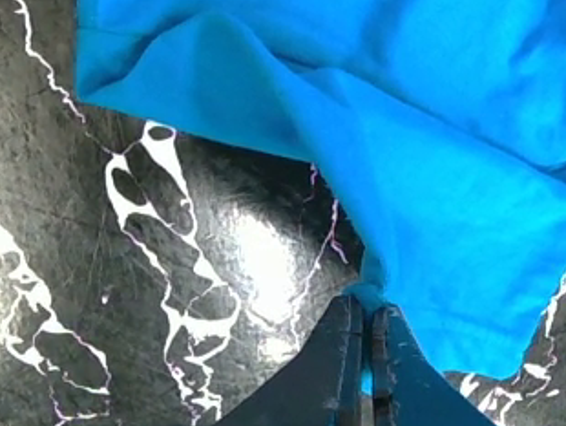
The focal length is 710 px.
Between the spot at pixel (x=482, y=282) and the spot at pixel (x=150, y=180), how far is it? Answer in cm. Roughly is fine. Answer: 13 centimetres
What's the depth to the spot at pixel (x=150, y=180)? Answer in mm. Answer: 233 millimetres
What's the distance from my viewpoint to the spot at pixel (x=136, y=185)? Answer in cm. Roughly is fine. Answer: 23 centimetres
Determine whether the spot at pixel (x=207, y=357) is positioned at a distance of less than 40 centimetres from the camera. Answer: Yes
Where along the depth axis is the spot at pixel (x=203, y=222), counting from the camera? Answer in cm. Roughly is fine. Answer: 24 centimetres
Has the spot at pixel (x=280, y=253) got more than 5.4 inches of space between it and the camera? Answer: Yes
